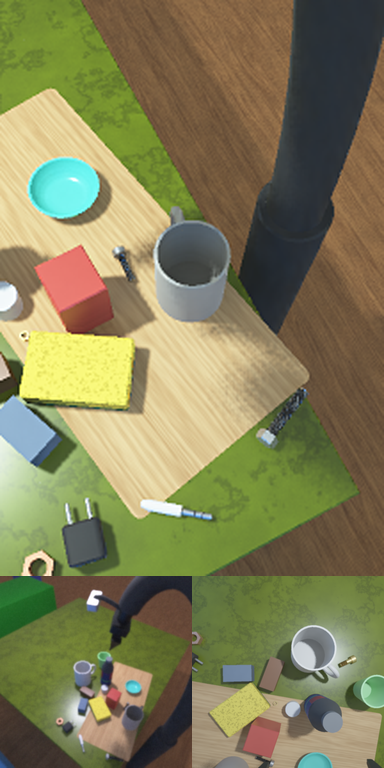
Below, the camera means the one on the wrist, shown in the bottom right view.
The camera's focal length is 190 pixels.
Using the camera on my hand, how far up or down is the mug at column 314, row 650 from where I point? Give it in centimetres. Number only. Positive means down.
-5.6

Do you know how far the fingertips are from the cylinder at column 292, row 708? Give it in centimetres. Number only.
27.4

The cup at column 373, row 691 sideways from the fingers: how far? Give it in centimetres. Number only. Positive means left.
-14.2

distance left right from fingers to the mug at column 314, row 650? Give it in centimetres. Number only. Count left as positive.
0.2

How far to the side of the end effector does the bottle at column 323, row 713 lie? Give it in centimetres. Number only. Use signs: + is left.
-1.2

